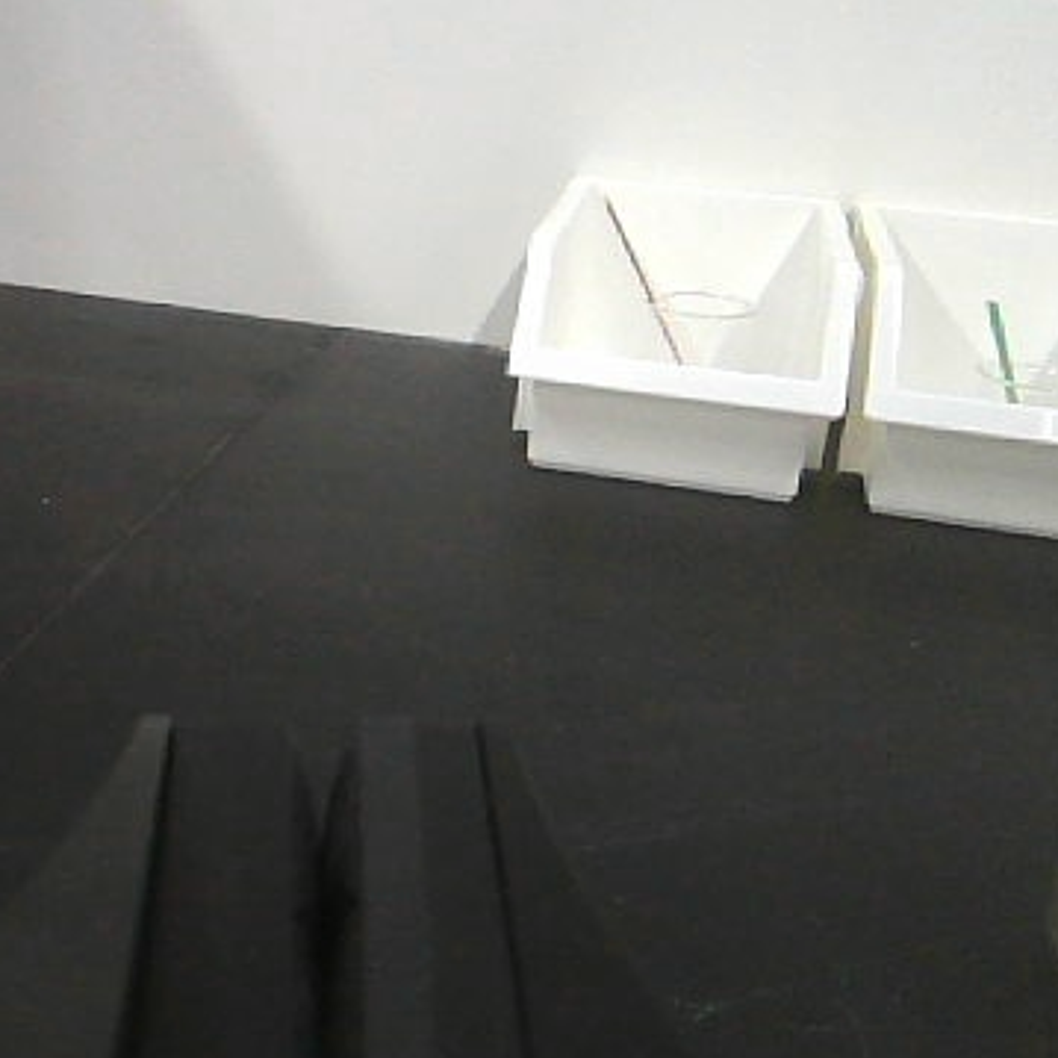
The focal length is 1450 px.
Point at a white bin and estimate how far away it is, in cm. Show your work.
Location: (711, 384)
Edges: (518, 314), (849, 356)
Size in pixels = sqrt((849 - 518)^2 + (356 - 314)^2) = 334 px
True size: about 15.1 cm
Distance from the camera = focal length * true size / size in pixels = 1450 * 15.1 / 334 = 65.6 cm
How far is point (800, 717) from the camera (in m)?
0.508
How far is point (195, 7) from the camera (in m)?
0.902
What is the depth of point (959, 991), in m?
0.383
